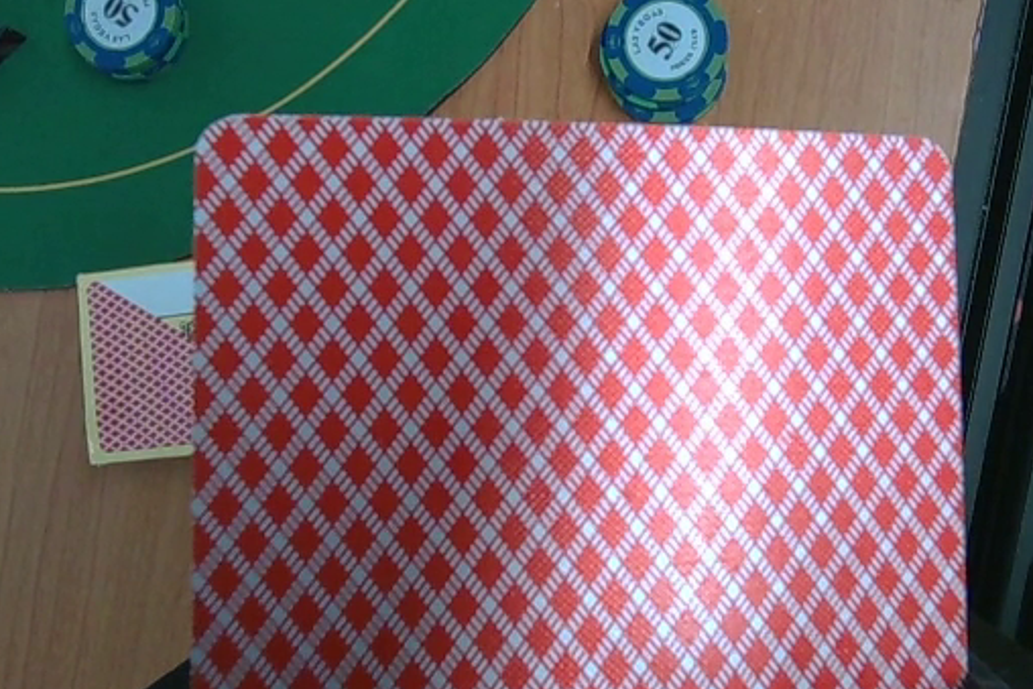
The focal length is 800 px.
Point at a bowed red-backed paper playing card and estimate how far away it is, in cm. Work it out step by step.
Location: (582, 498)
Edge pixels: (196, 469), (960, 469)
Span in the image = 960 - 196 = 764 px
Actual span ≈ 6.2 cm
Distance = focal length * actual span / span in the image = 800 * 6.2 / 764 = 6.5 cm
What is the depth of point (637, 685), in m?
0.063
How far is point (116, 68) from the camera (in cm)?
27.0
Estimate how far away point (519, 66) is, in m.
0.276
